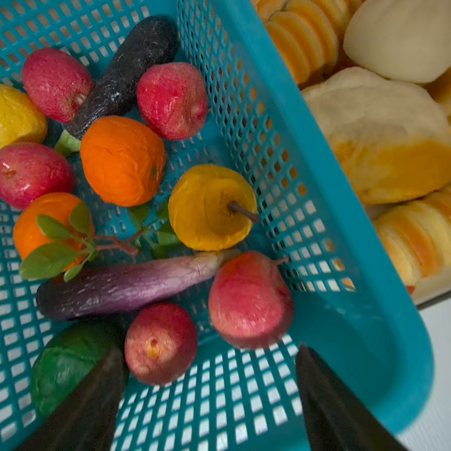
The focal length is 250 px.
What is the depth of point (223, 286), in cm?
17.2
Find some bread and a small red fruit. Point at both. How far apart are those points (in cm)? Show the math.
Bread: at (387, 136), depth ~ 16.4 cm
Small red fruit: at (159, 343), depth ~ 17.3 cm
Gap in the image plane ~ 19.8 cm
Depth gap = 17.3 - 16.4 = 0.9 cm
Total distance = sqrt(gap in the image plane**2 + depth gap**2) = sqrt(19.8**2 + 0.9**2) = 19.8 cm
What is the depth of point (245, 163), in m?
0.20
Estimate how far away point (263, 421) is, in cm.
12.8
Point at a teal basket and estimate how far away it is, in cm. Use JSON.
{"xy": [327, 195], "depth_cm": 12.5}
